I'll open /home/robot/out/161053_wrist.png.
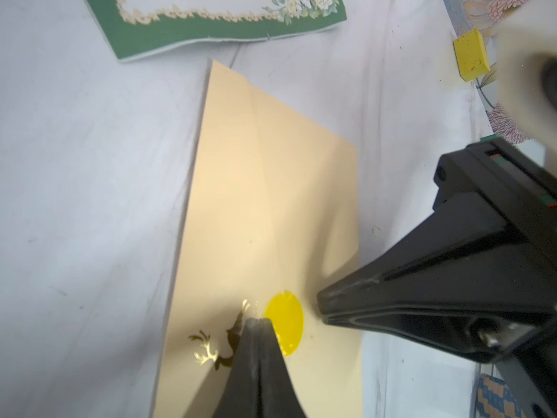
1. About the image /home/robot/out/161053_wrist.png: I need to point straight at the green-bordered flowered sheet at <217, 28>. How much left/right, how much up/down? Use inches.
Left by 0.8 inches / up by 4.0 inches.
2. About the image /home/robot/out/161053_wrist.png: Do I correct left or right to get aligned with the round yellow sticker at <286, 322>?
Right.
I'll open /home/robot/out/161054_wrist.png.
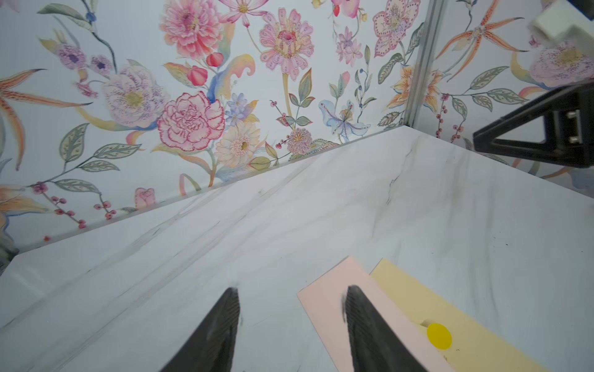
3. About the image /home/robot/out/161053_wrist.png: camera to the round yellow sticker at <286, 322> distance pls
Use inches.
4.2 inches.
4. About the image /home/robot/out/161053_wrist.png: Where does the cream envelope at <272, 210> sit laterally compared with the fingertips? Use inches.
Right by 0.2 inches.
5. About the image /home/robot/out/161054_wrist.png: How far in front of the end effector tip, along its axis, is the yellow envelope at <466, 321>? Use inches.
4.1 inches.
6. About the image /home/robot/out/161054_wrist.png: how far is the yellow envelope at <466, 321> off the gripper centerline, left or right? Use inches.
Right by 8.9 inches.
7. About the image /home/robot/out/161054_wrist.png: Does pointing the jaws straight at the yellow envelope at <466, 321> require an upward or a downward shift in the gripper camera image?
Down.
